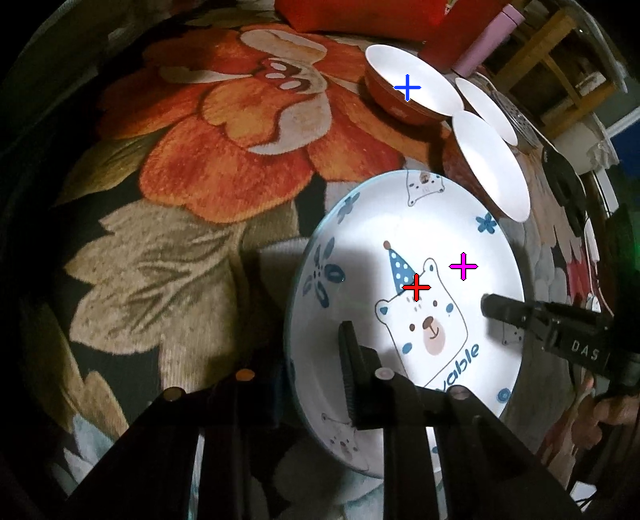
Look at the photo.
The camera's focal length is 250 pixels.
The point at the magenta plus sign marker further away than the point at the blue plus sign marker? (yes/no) no
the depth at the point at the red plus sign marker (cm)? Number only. 15.2
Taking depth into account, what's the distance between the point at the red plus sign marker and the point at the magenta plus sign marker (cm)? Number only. 4.9
